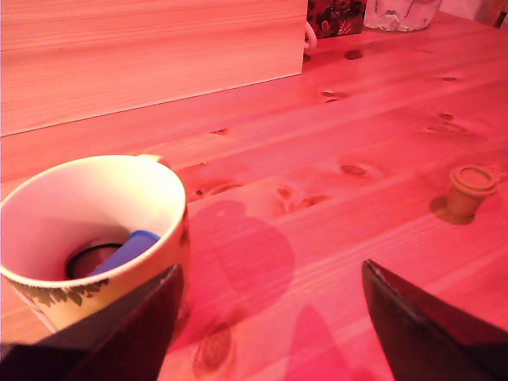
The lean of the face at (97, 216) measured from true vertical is 4 degrees.
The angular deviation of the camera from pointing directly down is 50 degrees.
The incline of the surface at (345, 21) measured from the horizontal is 87 degrees.
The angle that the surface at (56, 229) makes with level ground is 83 degrees.
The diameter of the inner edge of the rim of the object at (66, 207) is 8 cm.
